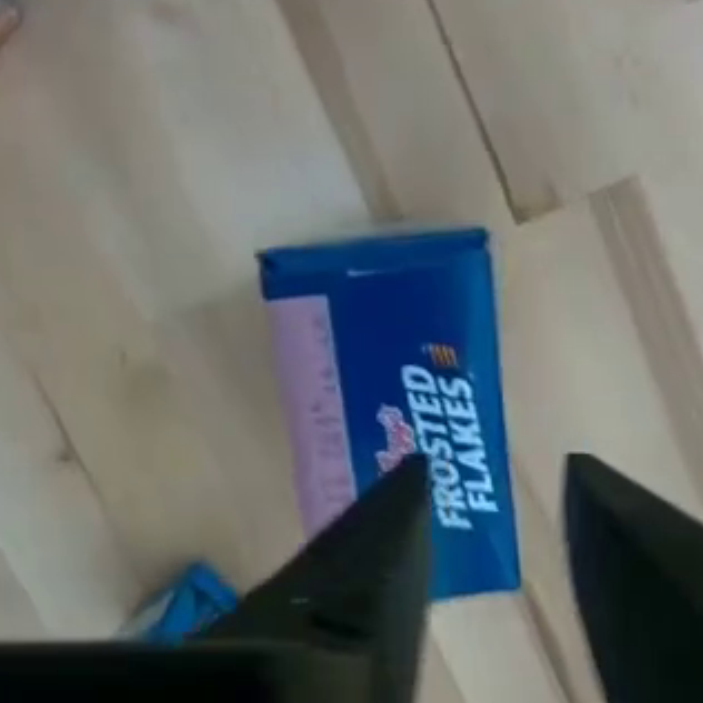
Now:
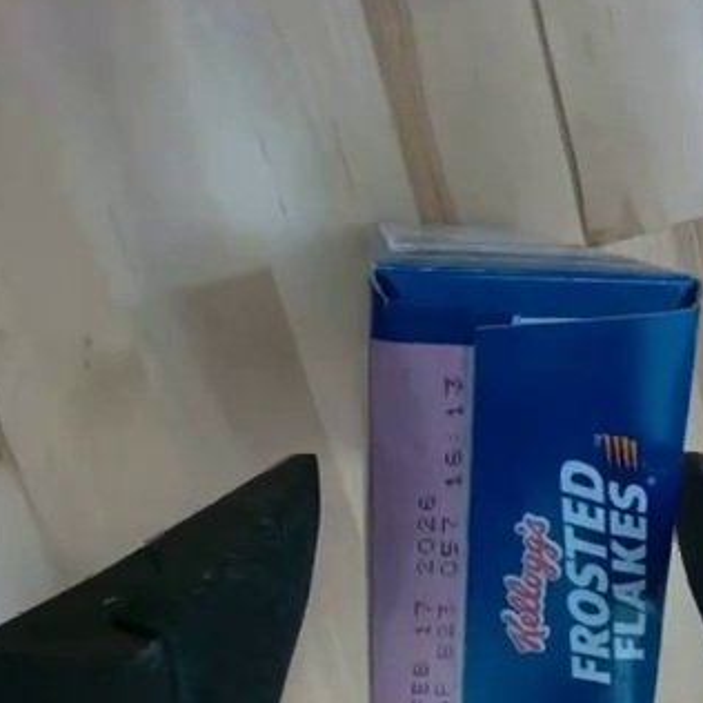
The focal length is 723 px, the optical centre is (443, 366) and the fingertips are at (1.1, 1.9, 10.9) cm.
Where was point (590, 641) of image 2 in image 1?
[448, 497]
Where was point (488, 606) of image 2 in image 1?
[369, 475]
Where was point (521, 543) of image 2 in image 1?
[384, 428]
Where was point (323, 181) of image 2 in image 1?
[289, 198]
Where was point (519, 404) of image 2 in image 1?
[366, 331]
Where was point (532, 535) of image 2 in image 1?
[390, 421]
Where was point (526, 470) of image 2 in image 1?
[377, 375]
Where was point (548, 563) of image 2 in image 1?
[406, 441]
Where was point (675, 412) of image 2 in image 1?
[485, 323]
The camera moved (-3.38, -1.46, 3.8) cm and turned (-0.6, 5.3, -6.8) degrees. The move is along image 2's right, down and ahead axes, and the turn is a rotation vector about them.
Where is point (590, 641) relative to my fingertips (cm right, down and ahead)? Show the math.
In image 1: (448, 497)
Lens distortion: small
With the camera's turn undone = (448, 497) rotated by (0.6, -5.3, 6.8) degrees = (366, 485)
Parallax in x = 366 - 590 = -224 px
Pixels from centre = 366 - 443 = -77 px
Depth = (focal length * move right - pixels from centre * move ahead) / parallax = (723 * (-3.38) - (-77) * 3.8) / (-224) = (-2443.74 - (-292.6)) / (-224) = -2151.14 / (-224) = 9.6 cm
Right of the camera = (x - centre x) * depth / focal length = (590 - 443) * 9.6 / 723 = 2.0 cm
Down from the camera = (y - centre y) * depth / focal length = (641 - 366) * 9.6 / 723 = 3.7 cm
Offset = (right, down, depth) - fingertips = (2.0, 3.7, 9.6) - (1.1, 1.9, 10.9) = (0.9, 1.8, -1.3) cm
Between the fingers? maybe
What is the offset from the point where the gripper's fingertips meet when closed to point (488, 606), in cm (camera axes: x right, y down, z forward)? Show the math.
In image 1: (369, 475)
Lens distortion: small
With the camera's turn undone = (369, 475) rotated by (0.6, -5.3, 6.8) degrees = (289, 455)
Parallax in x = 289 - 488 = -199 px
Pixels from centre = 289 - 443 = -154 px
Depth = (focal length * move right - pixels from centre * move ahead) / parallax = (723 * (-3.38) - (-154) * 3.8) / (-199) = (-2443.74 - (-585.2)) / (-199) = -1858.54 / (-199) = 9.3 cm
Right of the camera = (x - centre x) * depth / focal length = (488 - 443) * 9.3 / 723 = 0.6 cm
Down from the camera = (y - centre y) * depth / focal length = (606 - 366) * 9.3 / 723 = 3.1 cm
Offset = (right, down, depth) - fingertips = (0.6, 3.1, 9.3) - (1.1, 1.9, 10.9) = (-0.5, 1.2, -1.6) cm
Between the fingers? yes
